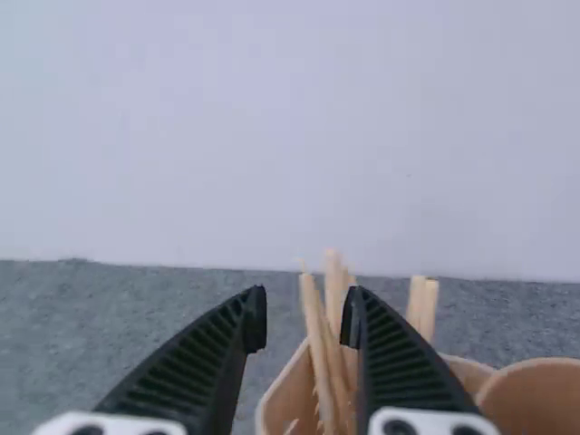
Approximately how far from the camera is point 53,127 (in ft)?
1.256

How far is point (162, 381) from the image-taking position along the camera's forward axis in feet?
0.280

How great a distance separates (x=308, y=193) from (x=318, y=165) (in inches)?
1.28

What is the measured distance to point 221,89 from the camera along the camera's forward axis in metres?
0.345

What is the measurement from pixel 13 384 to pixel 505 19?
0.478 metres

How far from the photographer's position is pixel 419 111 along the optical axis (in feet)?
1.112

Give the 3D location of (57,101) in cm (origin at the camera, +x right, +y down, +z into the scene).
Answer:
(-21.7, -10.4, 36.8)

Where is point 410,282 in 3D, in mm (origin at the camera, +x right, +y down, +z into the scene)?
(112, 65, 415)

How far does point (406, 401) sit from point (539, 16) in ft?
1.038

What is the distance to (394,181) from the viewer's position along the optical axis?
1.238 ft

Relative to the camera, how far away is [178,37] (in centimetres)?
32.6

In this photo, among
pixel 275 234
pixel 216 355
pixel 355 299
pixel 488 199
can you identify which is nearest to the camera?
pixel 216 355

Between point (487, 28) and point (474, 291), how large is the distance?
238mm

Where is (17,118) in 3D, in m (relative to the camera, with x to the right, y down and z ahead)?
(-0.262, -0.093, 0.381)

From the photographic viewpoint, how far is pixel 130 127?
0.375 metres

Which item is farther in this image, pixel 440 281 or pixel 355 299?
pixel 440 281

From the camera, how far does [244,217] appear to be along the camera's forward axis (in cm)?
42.2

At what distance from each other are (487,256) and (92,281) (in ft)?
1.332

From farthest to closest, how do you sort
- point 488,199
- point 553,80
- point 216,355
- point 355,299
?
1. point 488,199
2. point 553,80
3. point 355,299
4. point 216,355

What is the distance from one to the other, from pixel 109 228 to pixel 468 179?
0.374m

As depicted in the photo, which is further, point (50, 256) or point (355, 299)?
point (50, 256)

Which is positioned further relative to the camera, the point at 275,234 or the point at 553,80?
the point at 275,234

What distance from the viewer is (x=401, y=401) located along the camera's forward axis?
80mm
